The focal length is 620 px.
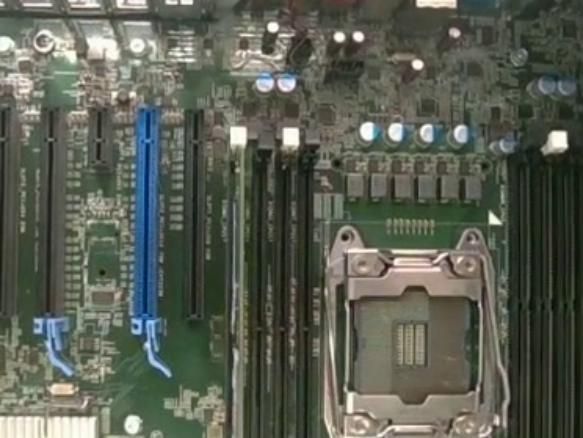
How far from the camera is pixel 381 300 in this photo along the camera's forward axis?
276 mm

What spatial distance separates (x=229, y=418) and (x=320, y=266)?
78 millimetres

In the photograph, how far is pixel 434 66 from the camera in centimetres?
29.7

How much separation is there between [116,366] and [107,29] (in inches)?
5.92

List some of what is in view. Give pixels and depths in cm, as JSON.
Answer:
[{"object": "DIMM slot bank", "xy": [276, 306], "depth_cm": 27.1}, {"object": "mobo", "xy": [107, 385], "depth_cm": 25.8}, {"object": "CPU socket", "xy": [408, 346], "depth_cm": 27.7}]

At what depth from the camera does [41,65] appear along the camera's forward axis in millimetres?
271

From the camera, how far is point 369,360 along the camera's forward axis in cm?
27.3

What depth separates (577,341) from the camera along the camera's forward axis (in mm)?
288

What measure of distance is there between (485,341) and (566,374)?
0.131 ft

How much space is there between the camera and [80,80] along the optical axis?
273 mm

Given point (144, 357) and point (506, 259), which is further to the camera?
point (506, 259)

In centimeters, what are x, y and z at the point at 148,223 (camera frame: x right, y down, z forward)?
(-6.2, 0.2, 26.5)

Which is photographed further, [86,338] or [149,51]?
[149,51]

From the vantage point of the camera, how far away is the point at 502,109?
299 mm

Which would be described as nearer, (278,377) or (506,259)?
(278,377)

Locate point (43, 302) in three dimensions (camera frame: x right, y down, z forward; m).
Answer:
(-0.106, 0.035, 0.252)

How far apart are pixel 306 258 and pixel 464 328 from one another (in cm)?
7.7

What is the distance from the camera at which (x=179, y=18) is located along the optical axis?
282mm
